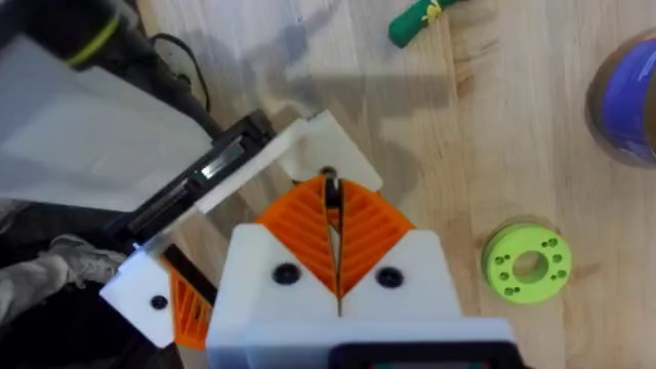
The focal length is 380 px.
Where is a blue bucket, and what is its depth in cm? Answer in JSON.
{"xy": [627, 97], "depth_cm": 31.3}
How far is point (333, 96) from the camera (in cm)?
37.4
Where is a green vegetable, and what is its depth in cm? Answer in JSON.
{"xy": [422, 19], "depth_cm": 33.5}
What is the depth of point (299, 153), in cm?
20.7
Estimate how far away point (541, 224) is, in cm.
40.3
